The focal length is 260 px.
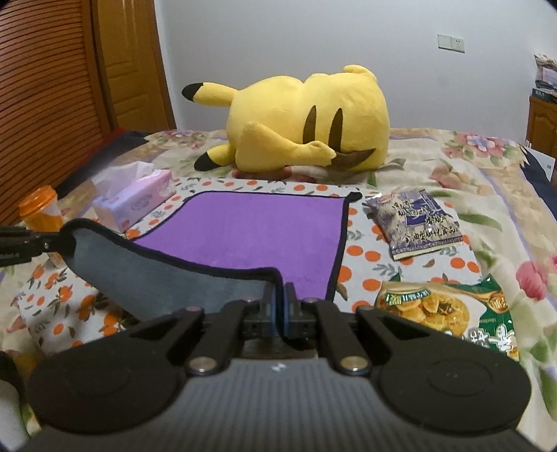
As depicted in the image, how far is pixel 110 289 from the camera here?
0.20 m

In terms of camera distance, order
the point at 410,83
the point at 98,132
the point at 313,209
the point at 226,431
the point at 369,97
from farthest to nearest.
1. the point at 410,83
2. the point at 98,132
3. the point at 369,97
4. the point at 313,209
5. the point at 226,431

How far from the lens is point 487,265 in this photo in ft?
0.86

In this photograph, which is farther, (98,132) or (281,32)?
(281,32)

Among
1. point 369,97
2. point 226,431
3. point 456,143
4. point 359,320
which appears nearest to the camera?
point 226,431

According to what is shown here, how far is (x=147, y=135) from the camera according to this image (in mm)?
937

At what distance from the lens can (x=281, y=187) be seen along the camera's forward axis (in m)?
0.48

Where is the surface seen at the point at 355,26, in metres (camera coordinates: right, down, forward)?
(0.430, -1.153, 1.085)

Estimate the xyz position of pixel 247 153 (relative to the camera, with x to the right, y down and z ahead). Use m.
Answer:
(-0.067, -0.154, 0.512)

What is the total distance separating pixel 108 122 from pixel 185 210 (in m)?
0.75

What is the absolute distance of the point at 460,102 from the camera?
1103mm

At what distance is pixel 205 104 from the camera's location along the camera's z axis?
584 millimetres

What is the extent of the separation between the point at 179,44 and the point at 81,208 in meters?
1.62

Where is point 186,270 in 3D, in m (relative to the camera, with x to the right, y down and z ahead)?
(-0.069, 0.031, 0.181)

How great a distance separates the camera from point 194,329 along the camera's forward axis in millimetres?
77

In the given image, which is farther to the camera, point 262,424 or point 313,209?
point 313,209

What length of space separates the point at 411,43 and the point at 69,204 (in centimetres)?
171.7

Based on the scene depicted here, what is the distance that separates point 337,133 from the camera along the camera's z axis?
48.0 cm

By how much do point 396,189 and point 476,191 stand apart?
0.20m

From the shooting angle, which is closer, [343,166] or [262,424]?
[262,424]

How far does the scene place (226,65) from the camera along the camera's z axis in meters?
1.47

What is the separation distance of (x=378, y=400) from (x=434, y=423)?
0.045 ft

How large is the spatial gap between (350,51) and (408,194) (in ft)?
4.29
